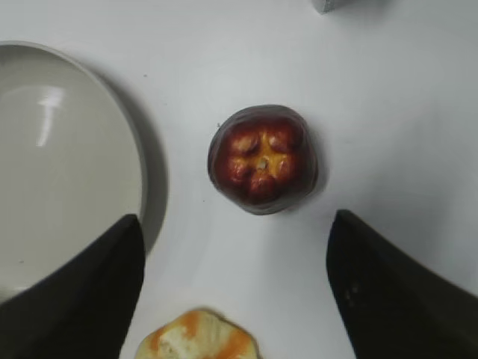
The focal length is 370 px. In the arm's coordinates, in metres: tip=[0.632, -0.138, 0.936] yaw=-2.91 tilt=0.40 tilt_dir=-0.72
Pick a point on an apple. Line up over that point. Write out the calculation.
Apple: at (261, 158)
Spot straight below the gripper: (268, 198)
Error right in the picture ≈ -0.003 m
Error up in the picture ≈ 0.021 m
Picture right, in the arm's axes = (cos(yaw), sin(yaw)) = (cos(-2.91), sin(-2.91)) = (-0.973, -0.230)
Picture up, in the arm's axes = (-sin(yaw), cos(yaw)) = (0.230, -0.973)
Move = error right · picture right + error up · picture up = -0.003 · (-0.973, -0.230) + 0.021 · (0.230, -0.973) = (0.008, -0.020) m
New position = tip + move = (0.632, -0.138) + (0.008, -0.020) = (0.640, -0.158) m
Distance to move = √(0.008² + (-0.020)²) = 0.022 m
Lined up already (within 0.02 m)? 0.022 ≥ 0.02, so no
